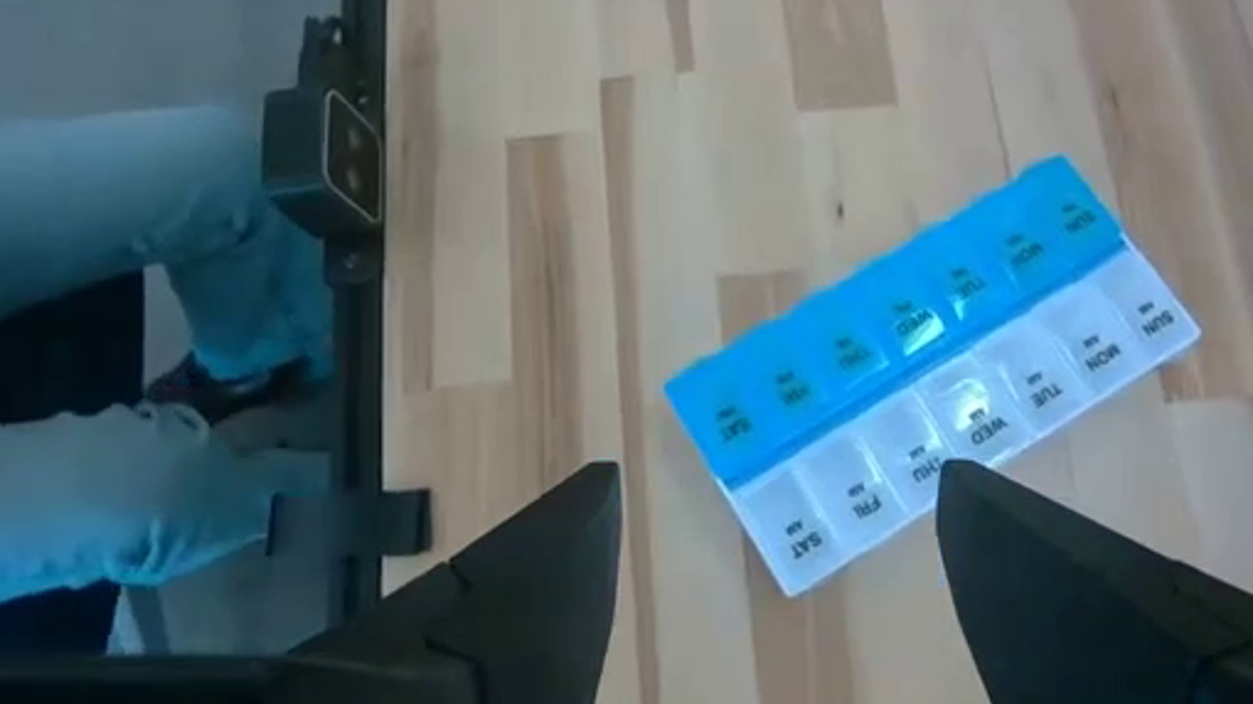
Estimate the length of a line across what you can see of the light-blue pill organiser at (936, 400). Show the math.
Real size ~ 18.6 cm
Edges: (725, 493), (1127, 236)
Size in the image = sqrt((1127 - 725)**2 + (493 - 236)**2) = 477 px
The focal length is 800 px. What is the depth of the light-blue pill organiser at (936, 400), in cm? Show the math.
Depth = focal length * real size / size in the image = 800 * 18.6 / 477 = 31.2 cm
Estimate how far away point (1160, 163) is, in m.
0.353
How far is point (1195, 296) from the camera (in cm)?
33.8
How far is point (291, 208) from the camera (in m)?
0.305
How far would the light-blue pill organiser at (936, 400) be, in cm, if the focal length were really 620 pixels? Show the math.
Depth = focal length * real size / size in the image = 620 * 18.6 / 477 = 24.2 cm
